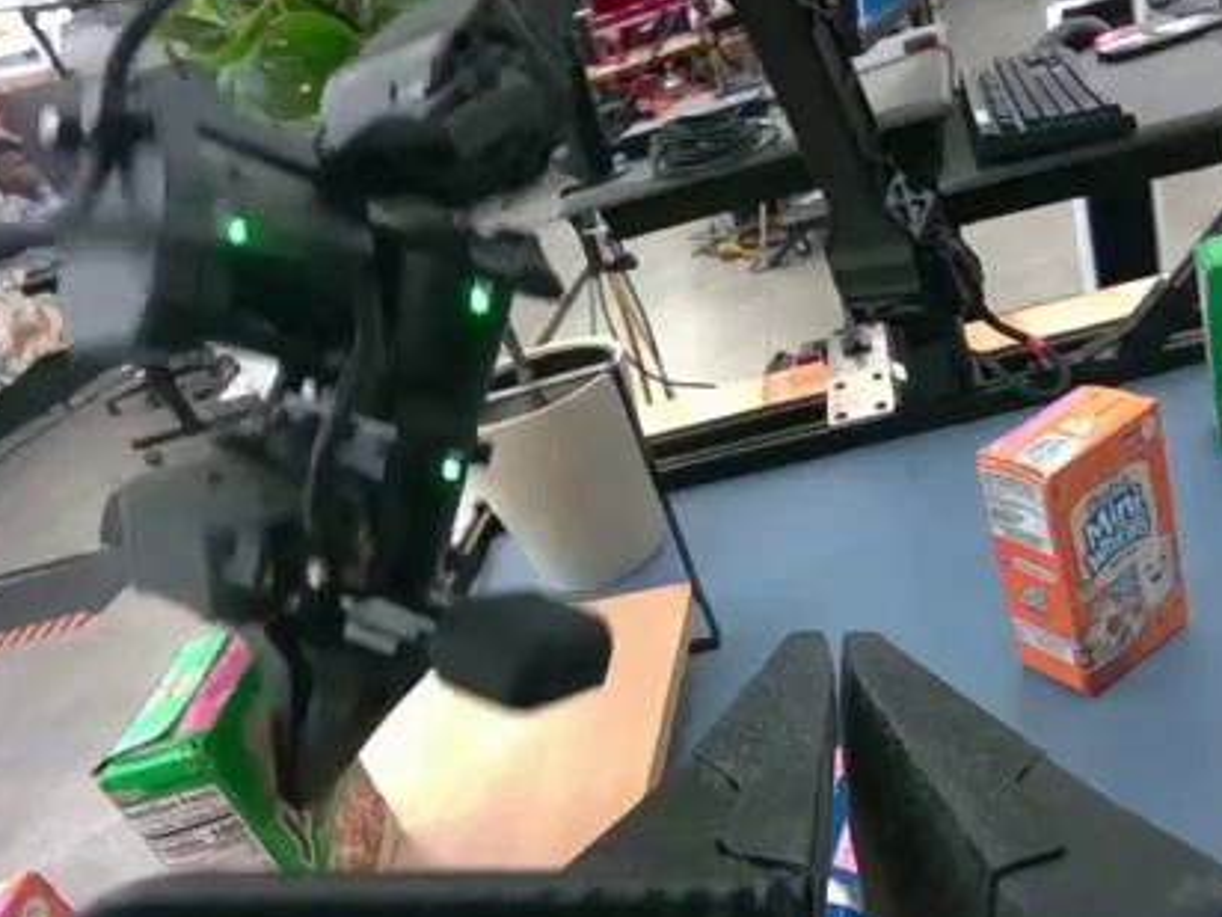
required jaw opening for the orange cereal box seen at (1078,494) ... 8.2 cm
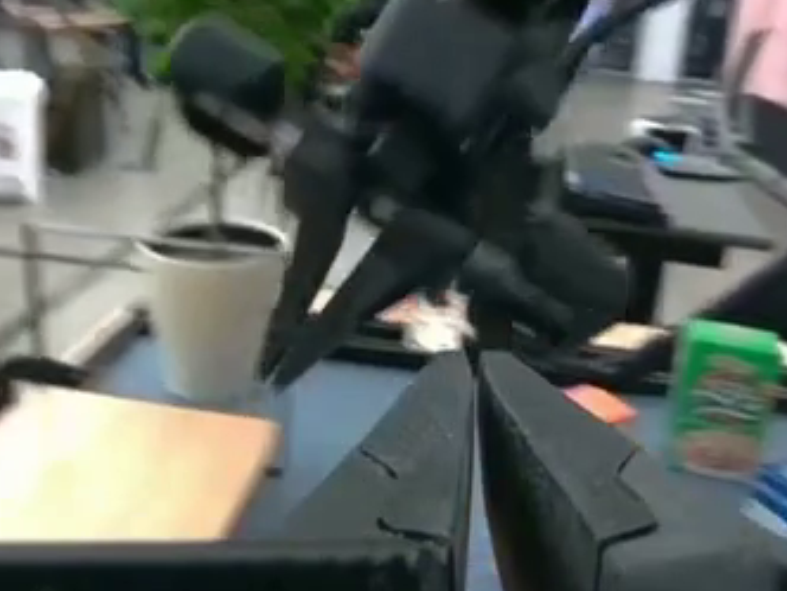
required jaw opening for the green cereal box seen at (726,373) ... 7.5 cm
